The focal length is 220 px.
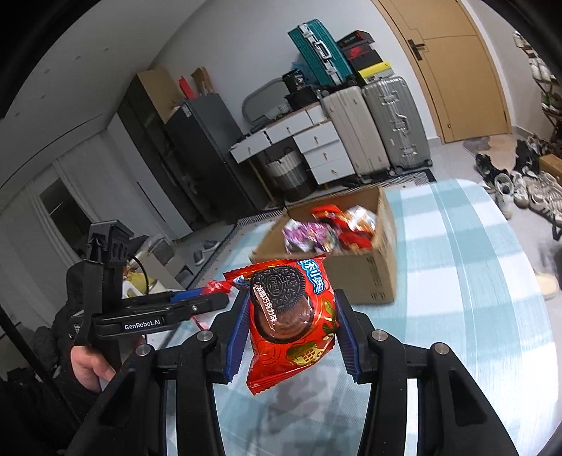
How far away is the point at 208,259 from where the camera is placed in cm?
230.6

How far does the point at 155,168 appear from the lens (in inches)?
116.28

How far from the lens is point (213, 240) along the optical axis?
269.4 centimetres

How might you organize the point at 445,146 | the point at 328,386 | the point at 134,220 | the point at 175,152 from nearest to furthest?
the point at 328,386 → the point at 445,146 → the point at 175,152 → the point at 134,220

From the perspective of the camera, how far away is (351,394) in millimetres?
219

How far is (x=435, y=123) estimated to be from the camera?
1.638m

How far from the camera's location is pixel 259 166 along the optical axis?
7.915ft

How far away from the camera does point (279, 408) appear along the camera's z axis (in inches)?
9.65

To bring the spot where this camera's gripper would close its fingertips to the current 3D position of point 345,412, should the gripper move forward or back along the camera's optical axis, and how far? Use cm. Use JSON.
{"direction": "forward", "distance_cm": 7.3}

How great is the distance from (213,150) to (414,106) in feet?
7.023

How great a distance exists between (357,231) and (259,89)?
8.300 ft

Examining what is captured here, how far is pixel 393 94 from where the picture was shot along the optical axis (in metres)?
1.198

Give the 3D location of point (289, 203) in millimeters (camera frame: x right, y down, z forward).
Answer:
(-19, -426, 2360)

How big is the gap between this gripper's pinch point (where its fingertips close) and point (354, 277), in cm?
18.8

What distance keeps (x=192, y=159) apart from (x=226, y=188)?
0.643 metres

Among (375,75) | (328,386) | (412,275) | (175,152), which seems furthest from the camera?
(175,152)

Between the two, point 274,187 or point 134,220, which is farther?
point 134,220

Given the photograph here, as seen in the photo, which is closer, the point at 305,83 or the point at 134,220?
the point at 305,83

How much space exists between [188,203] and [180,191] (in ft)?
0.788

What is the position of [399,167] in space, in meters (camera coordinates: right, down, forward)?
(0.918, -0.638, 1.587)

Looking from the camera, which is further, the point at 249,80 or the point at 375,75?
the point at 249,80

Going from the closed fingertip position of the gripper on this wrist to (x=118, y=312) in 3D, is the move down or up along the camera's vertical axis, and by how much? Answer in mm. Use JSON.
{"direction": "down", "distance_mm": 28}

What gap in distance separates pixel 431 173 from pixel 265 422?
1.799m

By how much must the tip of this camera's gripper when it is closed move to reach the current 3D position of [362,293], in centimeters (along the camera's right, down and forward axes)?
(10.7, 4.0, 17.7)

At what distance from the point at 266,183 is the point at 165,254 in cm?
142.0

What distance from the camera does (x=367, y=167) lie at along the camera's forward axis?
67.97 inches

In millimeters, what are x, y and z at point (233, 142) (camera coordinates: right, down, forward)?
(-735, -1264, 2455)
